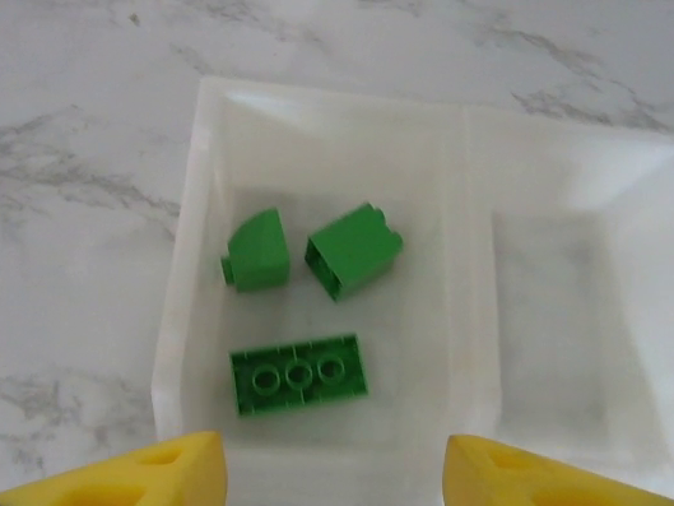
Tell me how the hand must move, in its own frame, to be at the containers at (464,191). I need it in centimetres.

5.5 cm to the right, 0.7 cm up, 14.9 cm forward

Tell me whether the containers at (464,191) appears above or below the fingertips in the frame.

above

